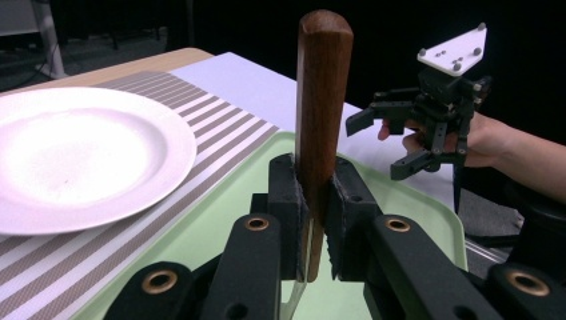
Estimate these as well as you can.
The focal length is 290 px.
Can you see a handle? Yes.
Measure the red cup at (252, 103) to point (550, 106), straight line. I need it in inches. Not found.
